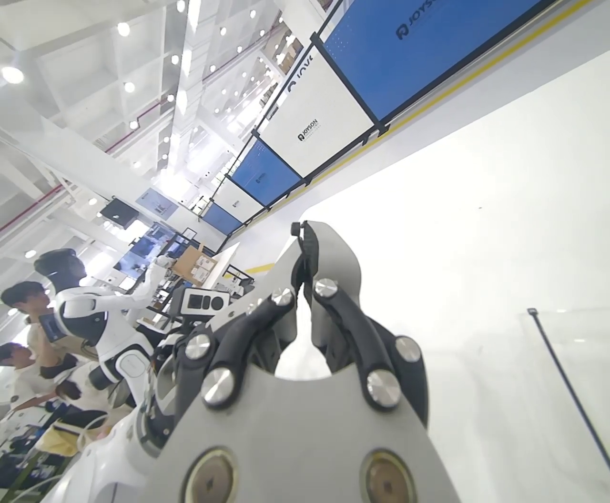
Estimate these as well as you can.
The camera is separated from the surface at (258,228) by 3.5 m.
In this image, the depth of the surface at (271,257) is roughly 2.4 m.
The estimated distance from the surface at (500,208) to the surface at (258,228) is 3.4 m.
In camera coordinates, the surface at (500,208) has a depth of 0.3 m.
